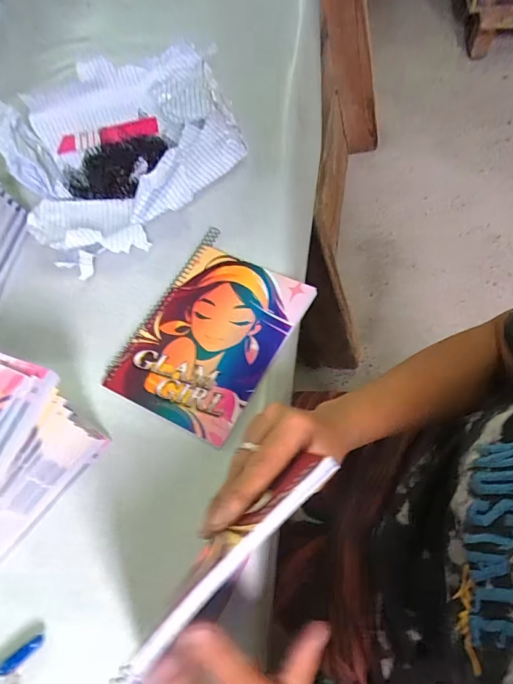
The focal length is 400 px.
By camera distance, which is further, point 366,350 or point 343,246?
point 343,246

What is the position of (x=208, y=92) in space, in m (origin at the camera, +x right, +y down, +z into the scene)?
(-0.054, -0.291, 0.520)

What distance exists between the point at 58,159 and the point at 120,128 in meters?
0.091

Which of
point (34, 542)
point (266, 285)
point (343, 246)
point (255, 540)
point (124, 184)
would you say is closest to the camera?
point (255, 540)

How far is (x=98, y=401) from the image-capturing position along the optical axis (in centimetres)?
40.7

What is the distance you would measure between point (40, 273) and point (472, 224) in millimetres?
1454

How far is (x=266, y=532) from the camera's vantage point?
198mm

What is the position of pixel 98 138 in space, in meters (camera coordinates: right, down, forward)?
(-0.199, -0.256, 0.566)

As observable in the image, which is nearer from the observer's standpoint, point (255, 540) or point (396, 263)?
point (255, 540)

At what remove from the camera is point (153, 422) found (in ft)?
1.258

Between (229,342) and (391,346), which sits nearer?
(229,342)

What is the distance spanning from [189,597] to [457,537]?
0.201 meters

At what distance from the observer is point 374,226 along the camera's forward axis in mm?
1505

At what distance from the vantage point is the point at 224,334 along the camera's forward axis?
0.419 meters

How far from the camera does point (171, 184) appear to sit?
48.0cm

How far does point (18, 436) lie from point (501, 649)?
0.355 meters

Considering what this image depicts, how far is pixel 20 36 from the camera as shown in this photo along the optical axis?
876 millimetres

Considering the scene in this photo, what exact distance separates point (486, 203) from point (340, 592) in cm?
155.0

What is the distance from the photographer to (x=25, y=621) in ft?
1.024

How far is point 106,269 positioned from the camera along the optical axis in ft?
1.578

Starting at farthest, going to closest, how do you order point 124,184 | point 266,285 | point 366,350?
1. point 366,350
2. point 124,184
3. point 266,285

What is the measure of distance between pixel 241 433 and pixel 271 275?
0.597 feet

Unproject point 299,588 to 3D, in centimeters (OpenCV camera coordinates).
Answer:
(4.6, 26.2, 38.7)
